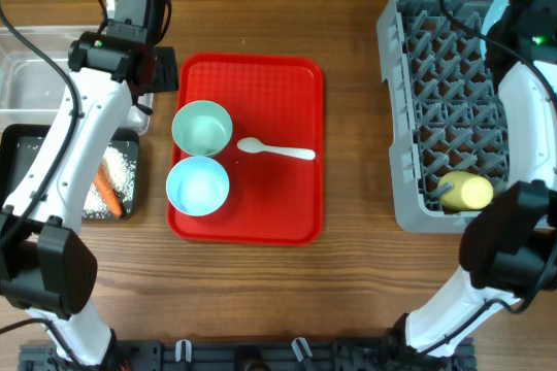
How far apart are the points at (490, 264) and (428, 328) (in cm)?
17.8
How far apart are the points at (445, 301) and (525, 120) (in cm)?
24.0
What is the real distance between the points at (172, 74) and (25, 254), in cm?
37.0
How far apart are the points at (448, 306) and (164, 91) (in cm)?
49.1
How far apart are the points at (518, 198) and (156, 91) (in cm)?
49.3
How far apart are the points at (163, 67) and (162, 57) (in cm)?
1.5
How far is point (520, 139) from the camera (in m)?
0.51
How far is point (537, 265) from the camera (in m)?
0.48
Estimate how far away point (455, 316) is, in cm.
58.3
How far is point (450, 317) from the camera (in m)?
0.59
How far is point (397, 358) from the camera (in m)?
0.69
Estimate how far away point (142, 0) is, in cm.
56.7
